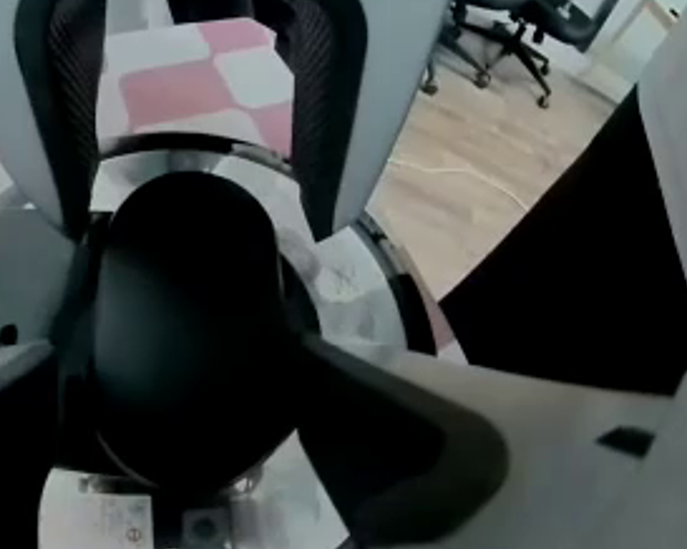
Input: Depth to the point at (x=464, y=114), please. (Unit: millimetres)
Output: It's about 1654 mm away.
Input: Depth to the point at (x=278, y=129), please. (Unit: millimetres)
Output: It's about 258 mm away.
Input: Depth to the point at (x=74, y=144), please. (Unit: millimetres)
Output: It's about 83 mm away.
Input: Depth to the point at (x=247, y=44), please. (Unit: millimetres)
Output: It's about 287 mm away.
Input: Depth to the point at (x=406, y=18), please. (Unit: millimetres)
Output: It's about 91 mm away.
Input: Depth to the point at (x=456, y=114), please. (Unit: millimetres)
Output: It's about 1629 mm away.
